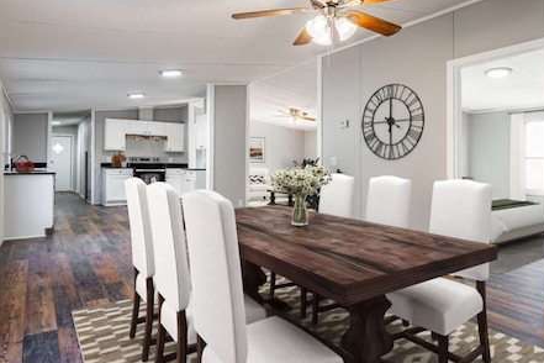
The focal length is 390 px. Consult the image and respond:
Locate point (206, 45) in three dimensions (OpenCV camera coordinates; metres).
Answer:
(-0.73, -1.54, 4.27)

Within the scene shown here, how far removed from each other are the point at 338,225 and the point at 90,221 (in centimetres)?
582

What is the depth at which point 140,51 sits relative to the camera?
14.4ft

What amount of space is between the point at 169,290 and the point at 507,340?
206 centimetres

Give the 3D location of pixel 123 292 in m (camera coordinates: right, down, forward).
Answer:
(-1.26, 0.94, 3.36)

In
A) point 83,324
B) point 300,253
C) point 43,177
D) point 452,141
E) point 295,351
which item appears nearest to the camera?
point 295,351

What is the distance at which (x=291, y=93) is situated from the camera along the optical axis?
7.67 meters

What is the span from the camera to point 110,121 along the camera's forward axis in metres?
9.45

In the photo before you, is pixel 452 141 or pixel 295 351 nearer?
pixel 295 351

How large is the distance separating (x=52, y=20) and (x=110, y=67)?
5.76 feet

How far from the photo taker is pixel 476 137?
8.24 m

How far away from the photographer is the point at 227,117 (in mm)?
6627

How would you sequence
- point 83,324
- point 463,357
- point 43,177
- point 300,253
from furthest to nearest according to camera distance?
point 43,177, point 83,324, point 463,357, point 300,253

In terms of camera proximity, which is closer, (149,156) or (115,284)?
(115,284)

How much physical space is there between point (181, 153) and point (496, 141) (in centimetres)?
752

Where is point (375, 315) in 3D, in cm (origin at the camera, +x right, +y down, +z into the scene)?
(47, 60, 177)

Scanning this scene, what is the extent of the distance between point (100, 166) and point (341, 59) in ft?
23.7

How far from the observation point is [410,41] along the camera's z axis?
151 inches

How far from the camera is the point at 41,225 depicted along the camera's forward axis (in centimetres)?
565

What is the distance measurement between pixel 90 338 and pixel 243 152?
4554 millimetres

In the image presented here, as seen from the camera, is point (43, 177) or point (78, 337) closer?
point (78, 337)

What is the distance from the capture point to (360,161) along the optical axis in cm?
448

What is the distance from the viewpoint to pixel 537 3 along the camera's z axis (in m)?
2.85
